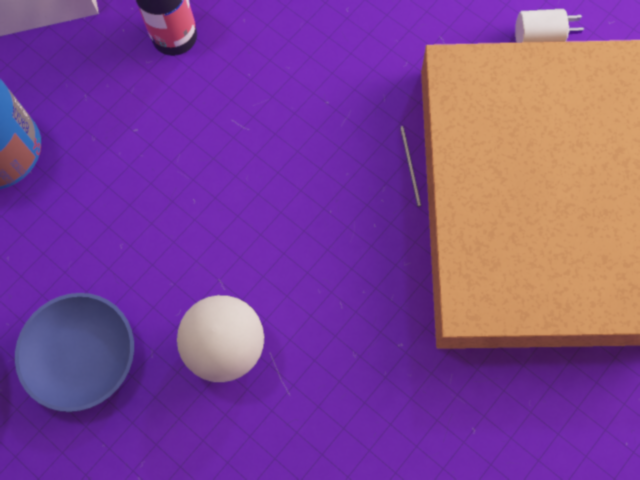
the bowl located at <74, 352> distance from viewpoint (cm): 68.2
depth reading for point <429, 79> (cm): 70.4
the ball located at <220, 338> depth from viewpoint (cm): 61.9
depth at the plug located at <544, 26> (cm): 73.4
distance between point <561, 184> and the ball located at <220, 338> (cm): 29.6
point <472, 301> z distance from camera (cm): 64.4
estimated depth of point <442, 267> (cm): 65.3
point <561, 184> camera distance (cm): 67.2
